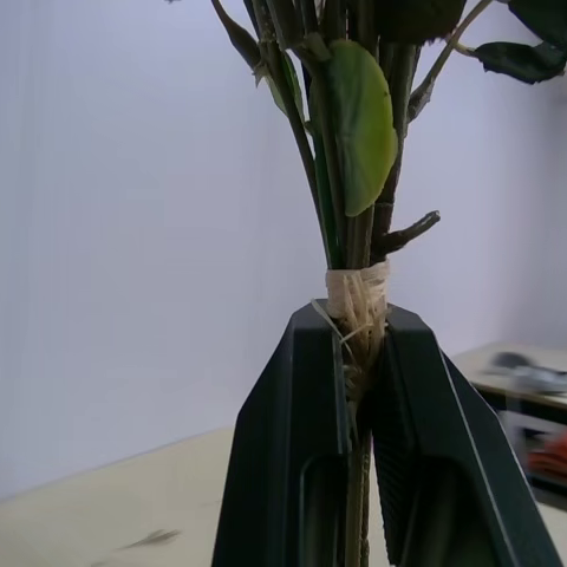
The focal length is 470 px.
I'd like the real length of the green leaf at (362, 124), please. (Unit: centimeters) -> I'd guess 2.5 centimeters.
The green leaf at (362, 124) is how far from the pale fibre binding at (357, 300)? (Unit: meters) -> Around 0.029 meters, point to point.
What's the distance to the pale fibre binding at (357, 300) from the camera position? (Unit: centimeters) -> It's roughly 7.8 centimeters from the lens.
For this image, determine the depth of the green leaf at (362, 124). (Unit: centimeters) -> Roughly 7.5 centimeters.
